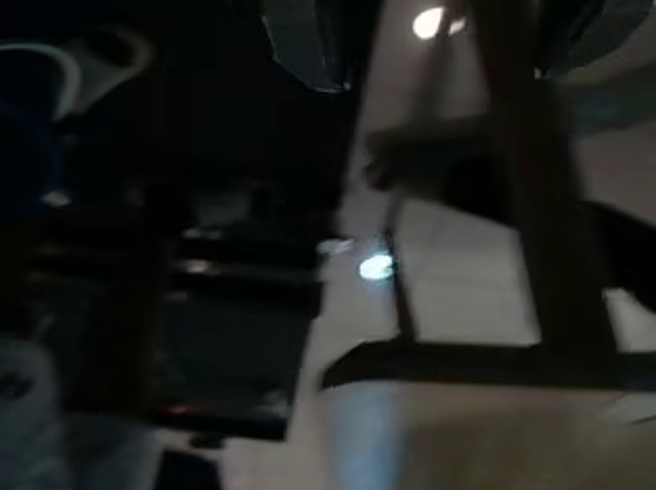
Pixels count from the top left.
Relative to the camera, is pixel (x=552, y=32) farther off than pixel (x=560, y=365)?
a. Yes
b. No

b.

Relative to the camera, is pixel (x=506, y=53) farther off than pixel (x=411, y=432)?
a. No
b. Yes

b.

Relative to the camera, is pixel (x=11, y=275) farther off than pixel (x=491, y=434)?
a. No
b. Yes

b.

